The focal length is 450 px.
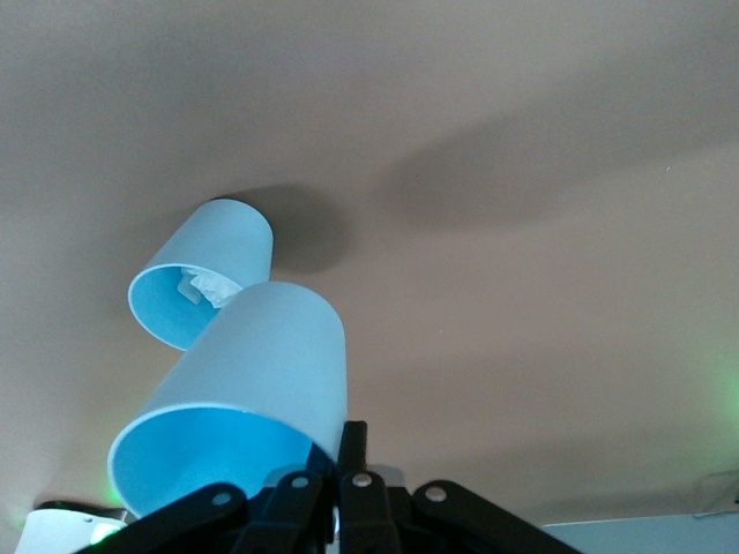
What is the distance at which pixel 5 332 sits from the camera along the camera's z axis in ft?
1.322

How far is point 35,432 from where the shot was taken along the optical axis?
523 millimetres

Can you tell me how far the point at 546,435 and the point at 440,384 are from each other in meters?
0.152

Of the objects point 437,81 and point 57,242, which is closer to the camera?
point 437,81

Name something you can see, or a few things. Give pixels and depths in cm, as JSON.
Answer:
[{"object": "held cup", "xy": [248, 398], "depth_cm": 12.8}, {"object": "crumpled white scrap", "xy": [203, 286], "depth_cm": 28.1}]

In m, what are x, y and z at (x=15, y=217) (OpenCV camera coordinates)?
(-0.256, -0.044, 0.317)

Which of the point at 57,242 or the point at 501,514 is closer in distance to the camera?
the point at 501,514

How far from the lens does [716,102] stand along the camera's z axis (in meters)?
0.246

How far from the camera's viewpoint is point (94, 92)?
256 mm

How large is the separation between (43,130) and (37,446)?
458 mm

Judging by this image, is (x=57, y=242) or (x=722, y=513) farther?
(x=722, y=513)

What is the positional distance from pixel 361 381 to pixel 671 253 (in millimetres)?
281

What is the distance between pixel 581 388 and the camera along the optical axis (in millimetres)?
428

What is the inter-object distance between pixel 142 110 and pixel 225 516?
245 mm

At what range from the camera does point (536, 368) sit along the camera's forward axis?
0.412 metres

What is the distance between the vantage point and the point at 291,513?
0.336 feet

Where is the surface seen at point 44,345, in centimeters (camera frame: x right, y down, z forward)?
(-30.7, 6.3, 41.4)

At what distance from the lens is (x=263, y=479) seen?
0.177 m
